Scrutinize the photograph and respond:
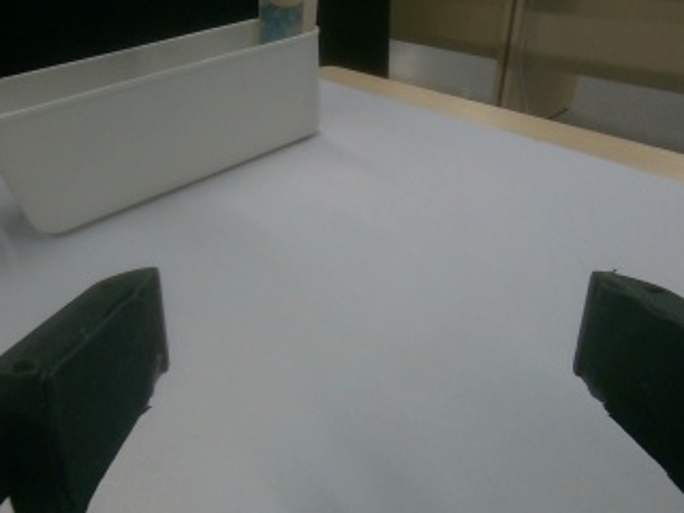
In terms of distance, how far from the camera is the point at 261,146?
0.417 metres

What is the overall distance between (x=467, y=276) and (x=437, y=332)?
50 millimetres

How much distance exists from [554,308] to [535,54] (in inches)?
66.90

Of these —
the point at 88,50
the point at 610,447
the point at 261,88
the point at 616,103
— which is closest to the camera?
the point at 610,447

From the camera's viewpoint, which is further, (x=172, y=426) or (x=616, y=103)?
(x=616, y=103)

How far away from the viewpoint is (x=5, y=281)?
0.994ft

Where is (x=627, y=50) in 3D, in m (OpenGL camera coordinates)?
(0.884, 0.640, -1.460)

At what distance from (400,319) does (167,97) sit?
23.7 centimetres

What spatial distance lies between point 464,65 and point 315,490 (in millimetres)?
2720

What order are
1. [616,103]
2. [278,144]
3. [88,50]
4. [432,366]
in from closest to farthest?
[432,366] → [278,144] → [88,50] → [616,103]

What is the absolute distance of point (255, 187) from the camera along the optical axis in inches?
15.14

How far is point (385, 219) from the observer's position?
1.107 feet

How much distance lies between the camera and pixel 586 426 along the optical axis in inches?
8.05

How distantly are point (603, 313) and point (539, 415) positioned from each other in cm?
15.1

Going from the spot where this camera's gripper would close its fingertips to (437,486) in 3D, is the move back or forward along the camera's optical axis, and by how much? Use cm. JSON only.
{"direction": "forward", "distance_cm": 7.4}

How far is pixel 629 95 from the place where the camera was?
2.220 m

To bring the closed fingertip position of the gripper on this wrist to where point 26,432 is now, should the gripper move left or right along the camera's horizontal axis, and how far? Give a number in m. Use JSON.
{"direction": "left", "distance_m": 0.045}

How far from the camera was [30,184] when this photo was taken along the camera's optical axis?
1.017 feet

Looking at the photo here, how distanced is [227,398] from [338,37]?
1.330 meters

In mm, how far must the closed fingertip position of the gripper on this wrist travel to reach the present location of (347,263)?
188

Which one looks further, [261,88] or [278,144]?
[278,144]

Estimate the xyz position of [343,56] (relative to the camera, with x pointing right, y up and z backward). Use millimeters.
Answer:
(2, 601, -1393)

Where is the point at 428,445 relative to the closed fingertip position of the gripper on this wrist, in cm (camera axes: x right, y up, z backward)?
(3.2, -7.5, -8.9)

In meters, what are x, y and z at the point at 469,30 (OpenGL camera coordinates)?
(0.491, 0.874, -1.807)

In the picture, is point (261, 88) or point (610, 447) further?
point (261, 88)

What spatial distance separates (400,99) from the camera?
56.3 centimetres

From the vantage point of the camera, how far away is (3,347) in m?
0.254
